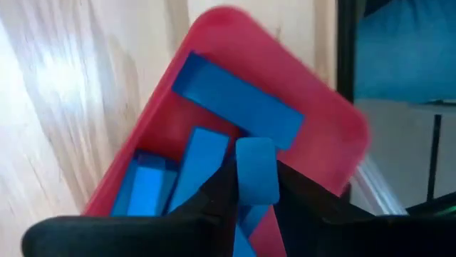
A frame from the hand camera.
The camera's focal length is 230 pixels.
Report the longest visible dimension of the blue block. Round it.
Around 1 inch, longest side.

Planning a pinch grasp: is the blue block narrower than the 1 inch finger gap? Reply YES or NO.
YES.

